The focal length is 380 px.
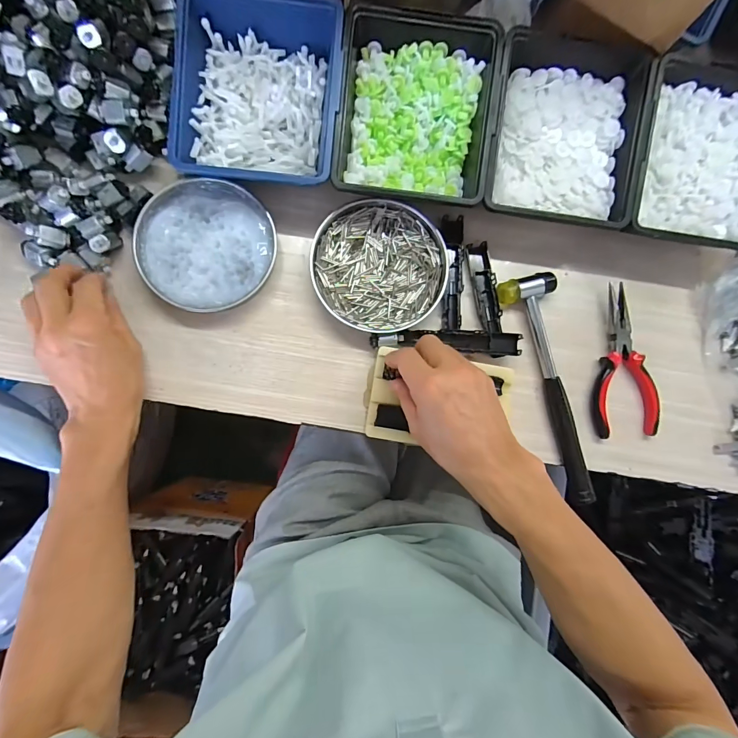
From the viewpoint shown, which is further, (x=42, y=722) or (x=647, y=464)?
(x=647, y=464)

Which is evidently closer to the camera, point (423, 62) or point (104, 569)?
point (104, 569)

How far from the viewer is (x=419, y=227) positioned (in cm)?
38.8

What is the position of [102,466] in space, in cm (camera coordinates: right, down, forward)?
(-21.7, 7.9, 30.9)

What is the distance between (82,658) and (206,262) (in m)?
0.33

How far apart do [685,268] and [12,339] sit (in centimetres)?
71.5

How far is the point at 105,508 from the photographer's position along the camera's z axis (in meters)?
0.30

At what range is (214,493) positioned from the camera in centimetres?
84.2

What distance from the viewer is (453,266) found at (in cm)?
40.5

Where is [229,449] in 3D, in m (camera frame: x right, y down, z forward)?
(-0.352, 0.202, 0.955)

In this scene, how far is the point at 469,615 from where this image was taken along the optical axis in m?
0.32

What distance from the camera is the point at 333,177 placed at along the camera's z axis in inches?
13.74

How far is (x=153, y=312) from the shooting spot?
37.6cm

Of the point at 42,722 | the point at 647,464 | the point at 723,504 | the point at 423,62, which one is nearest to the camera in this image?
the point at 42,722

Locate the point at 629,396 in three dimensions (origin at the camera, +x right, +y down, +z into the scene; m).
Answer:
(0.275, 0.030, 0.401)

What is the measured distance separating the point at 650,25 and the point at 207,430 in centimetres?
100.3

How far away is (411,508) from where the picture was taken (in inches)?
17.56

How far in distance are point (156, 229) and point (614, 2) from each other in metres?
0.48

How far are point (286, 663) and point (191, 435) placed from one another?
77.3cm

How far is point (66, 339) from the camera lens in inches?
11.96

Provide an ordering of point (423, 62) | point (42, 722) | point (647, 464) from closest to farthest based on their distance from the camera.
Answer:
point (42, 722), point (423, 62), point (647, 464)

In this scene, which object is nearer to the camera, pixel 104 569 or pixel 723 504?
pixel 104 569

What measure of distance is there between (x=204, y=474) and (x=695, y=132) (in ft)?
3.41
